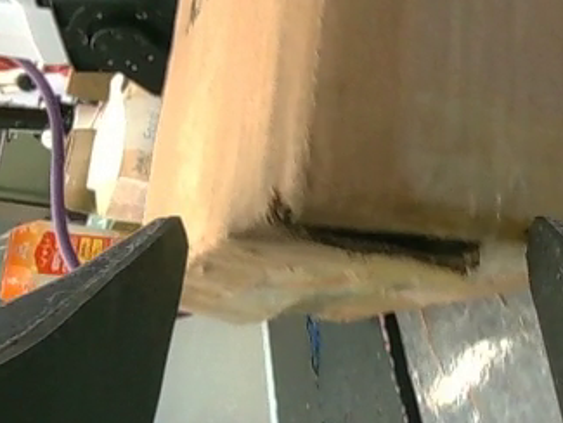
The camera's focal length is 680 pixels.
The fingertips would come level with the box seen at 401,73 after a forward move of 2.4 cm.
The lateral shift required before the jaws line up with the box seen at 401,73 is 1.0 cm to the right.
